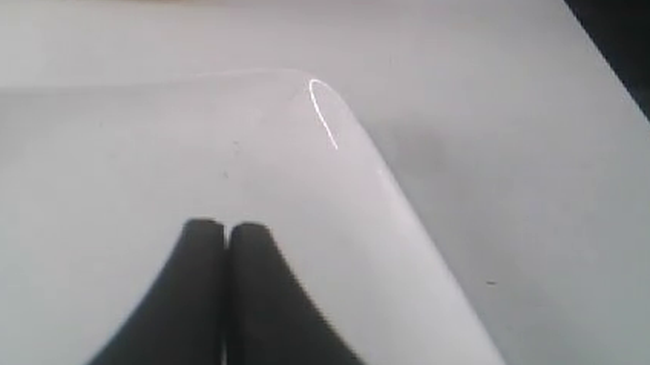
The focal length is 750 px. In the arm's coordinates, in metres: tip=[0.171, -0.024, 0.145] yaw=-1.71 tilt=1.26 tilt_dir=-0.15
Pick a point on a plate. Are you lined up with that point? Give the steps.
Plate: at (45, 226)
Where the gripper would land if lowered vertically: below the image
Gap right in the image ≈ -0.068 m
Gap up in the image ≈ 0.149 m
Image right, in the arm's axes = (cos(yaw), sin(yaw)) = (cos(-1.71), sin(-1.71)) = (-0.139, -0.990)
Image up, in the arm's axes = (-sin(yaw), cos(yaw)) = (0.990, -0.139)
Move = gap right × image right + gap up × image up = -0.068 × (-0.139, -0.990) + 0.149 × (0.990, -0.139) = (0.157, 0.047) m
New position = tip + move = (0.171, -0.024) + (0.157, 0.047) = (0.328, 0.023) m
Length of the move = √(0.157² + 0.047²) = 0.164 m
Lined up (within 0.02 m)? 0.164 ≥ 0.02, so no
